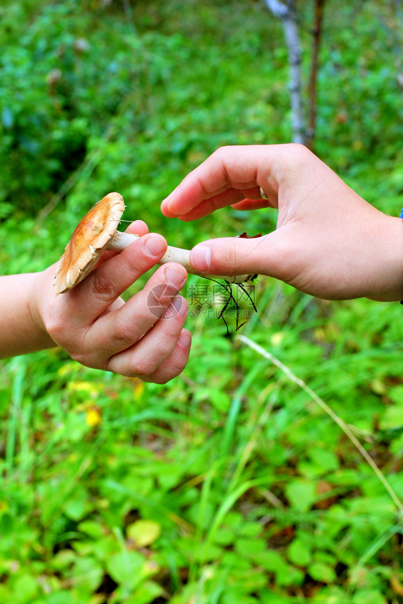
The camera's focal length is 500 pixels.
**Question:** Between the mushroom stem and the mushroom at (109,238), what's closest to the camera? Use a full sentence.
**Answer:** Of the mushroom stem and the mushroom at (109,238), the camera is closer to the mushroom.

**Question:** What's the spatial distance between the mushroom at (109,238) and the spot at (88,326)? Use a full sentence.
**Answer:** The segment joining the mushroom at (109,238) and the spot at (88,326) has a length of 0.078 meters.

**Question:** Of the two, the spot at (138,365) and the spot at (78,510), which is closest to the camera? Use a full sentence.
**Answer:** From the camera's viewpoint, the closer of the spot at (138,365) and the spot at (78,510) is the spot at (138,365).

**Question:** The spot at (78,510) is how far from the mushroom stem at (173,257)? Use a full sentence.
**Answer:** The straight-line distance between the mushroom stem at (173,257) and the spot at (78,510) is 0.278 meters.

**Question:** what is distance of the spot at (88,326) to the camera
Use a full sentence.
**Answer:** The spot at (88,326) has a depth from the camera of 0.319 meters.

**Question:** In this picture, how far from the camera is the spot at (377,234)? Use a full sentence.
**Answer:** The depth at the spot at (377,234) is 0.295 meters.

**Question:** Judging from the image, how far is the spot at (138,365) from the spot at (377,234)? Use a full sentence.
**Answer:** The spot at (138,365) and the spot at (377,234) are 0.165 meters apart.

